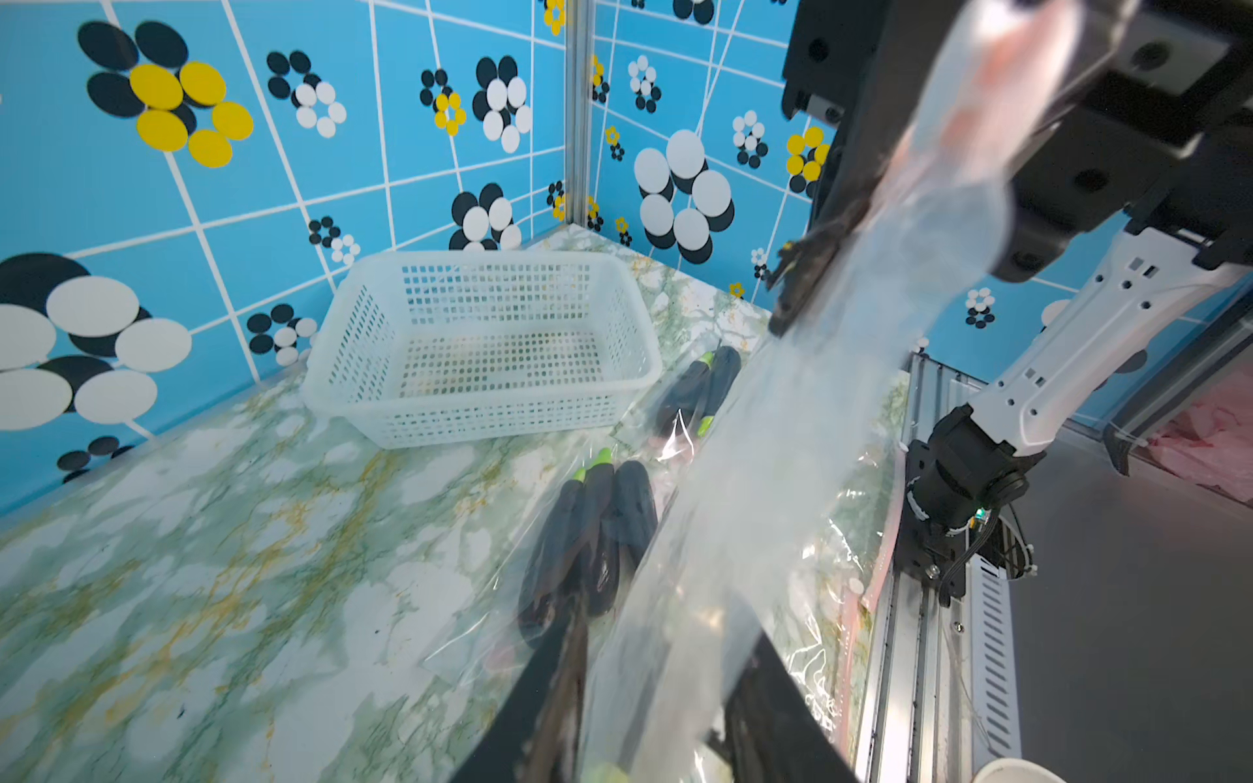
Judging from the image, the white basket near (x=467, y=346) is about 358 mm long.
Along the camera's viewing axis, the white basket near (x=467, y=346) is 628 mm out.
